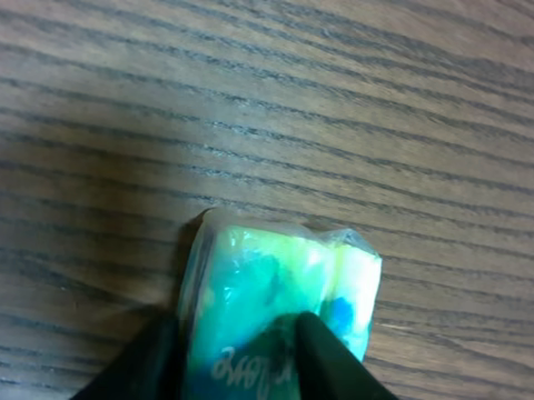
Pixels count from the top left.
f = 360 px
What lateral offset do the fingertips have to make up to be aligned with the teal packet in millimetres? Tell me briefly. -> Roughly 6 mm to the right for the teal packet.
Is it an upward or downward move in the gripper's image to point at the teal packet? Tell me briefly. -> It's up.
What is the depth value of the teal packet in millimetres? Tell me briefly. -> Roughly 82 mm from the viewpoint.
